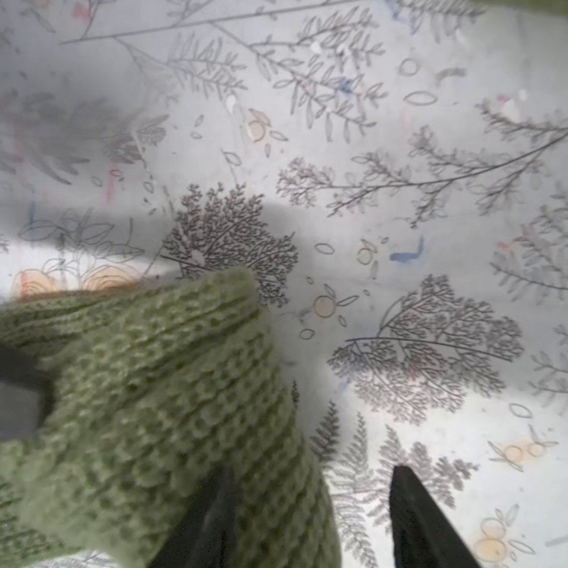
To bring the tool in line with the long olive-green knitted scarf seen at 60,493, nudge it left.
